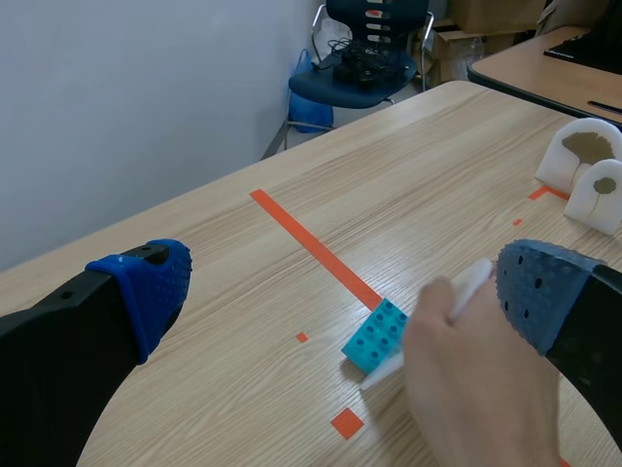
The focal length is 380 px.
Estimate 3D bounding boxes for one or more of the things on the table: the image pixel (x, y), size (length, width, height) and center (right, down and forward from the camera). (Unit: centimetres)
teal toy block: [380, 335], [6.1, 3.4, 3.3], [6.1, 9.8, 34.1] cm

